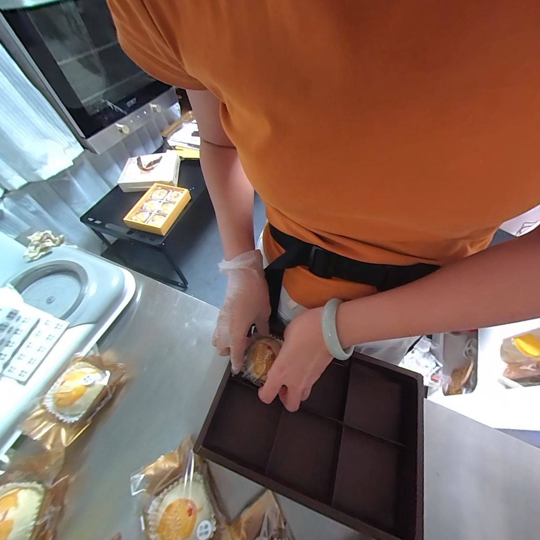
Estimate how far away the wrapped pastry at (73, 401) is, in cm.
31.8
